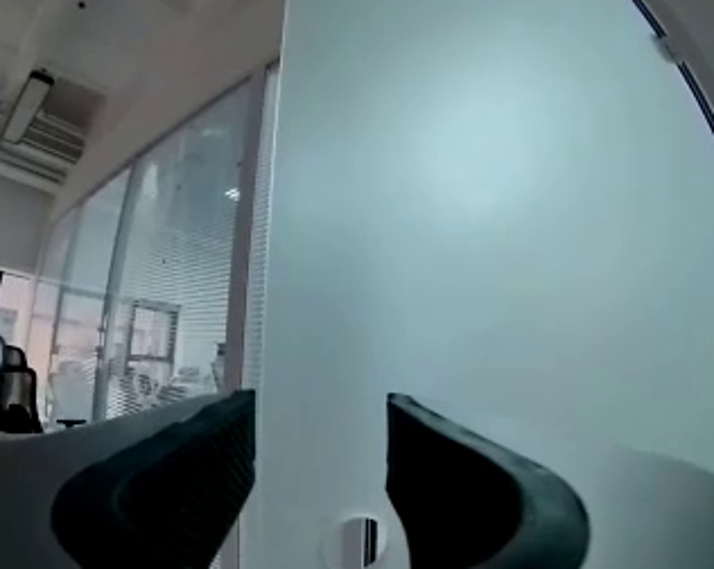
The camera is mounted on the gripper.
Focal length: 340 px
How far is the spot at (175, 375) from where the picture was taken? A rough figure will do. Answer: Roughly 1.2 m
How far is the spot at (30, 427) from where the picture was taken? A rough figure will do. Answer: Roughly 1.5 m
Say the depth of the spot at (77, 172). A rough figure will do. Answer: Roughly 2.7 m
